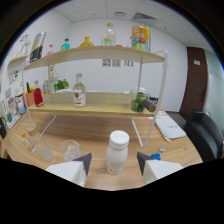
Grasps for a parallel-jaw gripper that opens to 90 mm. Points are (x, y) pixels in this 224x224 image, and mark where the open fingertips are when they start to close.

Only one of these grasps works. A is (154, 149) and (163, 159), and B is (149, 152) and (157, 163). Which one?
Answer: A

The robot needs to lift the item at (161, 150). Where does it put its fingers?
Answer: [[153, 151], [163, 157]]

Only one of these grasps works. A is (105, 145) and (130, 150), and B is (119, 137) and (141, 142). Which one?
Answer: A

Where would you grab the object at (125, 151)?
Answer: [[104, 145], [131, 149]]

